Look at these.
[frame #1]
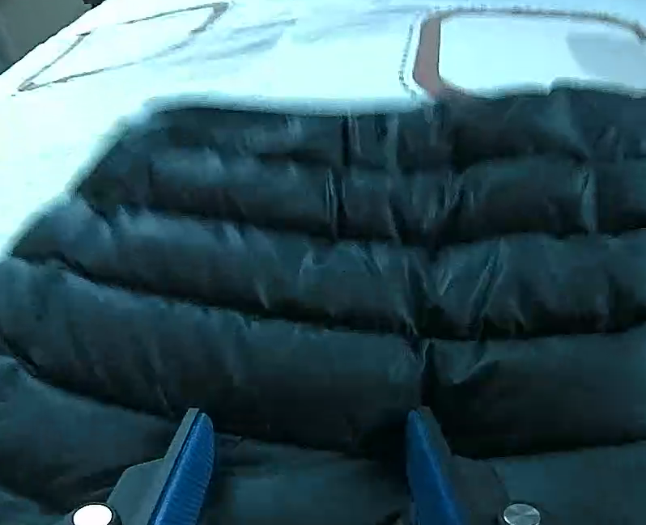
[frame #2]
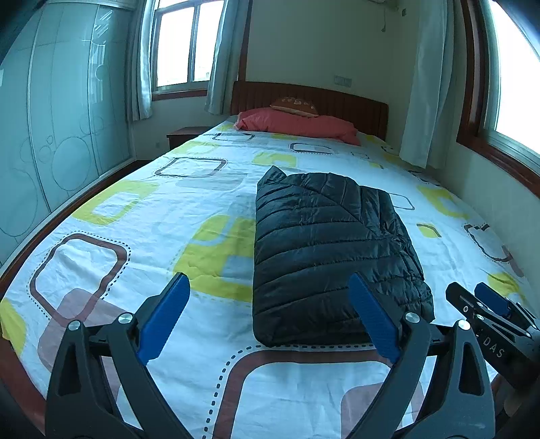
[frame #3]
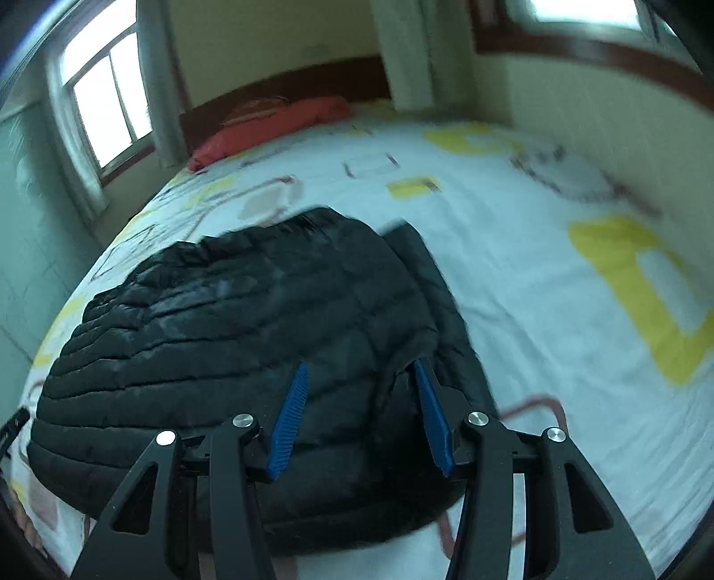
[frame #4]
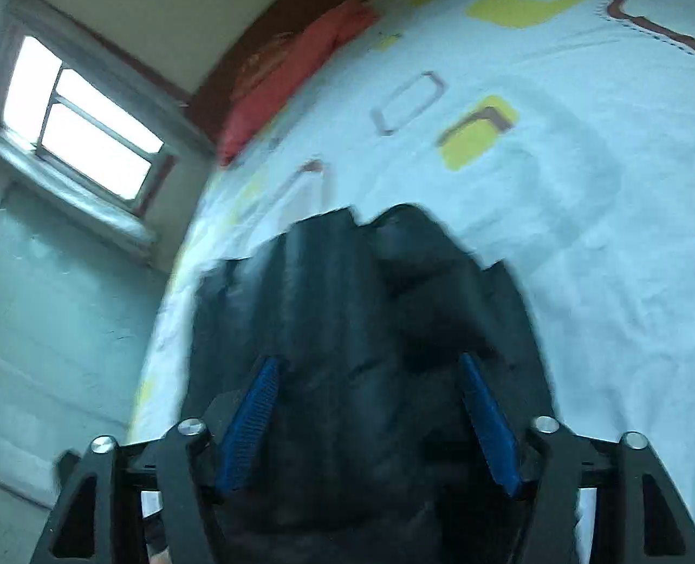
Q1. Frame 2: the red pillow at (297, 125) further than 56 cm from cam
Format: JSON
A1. {"result": true}

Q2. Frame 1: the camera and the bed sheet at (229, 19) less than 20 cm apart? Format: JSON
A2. {"result": false}

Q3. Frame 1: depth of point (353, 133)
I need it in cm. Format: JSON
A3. {"result_cm": 19.9}

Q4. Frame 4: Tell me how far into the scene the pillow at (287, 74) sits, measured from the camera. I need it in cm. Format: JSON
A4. {"result_cm": 108.8}

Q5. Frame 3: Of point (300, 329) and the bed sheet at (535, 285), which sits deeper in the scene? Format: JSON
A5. {"result": "bed sheet at (535, 285)"}

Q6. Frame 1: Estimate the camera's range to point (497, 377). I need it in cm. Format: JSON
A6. {"result_cm": 12.3}

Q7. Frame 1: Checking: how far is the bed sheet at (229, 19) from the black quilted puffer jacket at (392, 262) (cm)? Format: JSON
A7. {"result_cm": 45.8}

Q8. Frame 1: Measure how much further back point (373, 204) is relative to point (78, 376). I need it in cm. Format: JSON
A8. {"result_cm": 3.2}

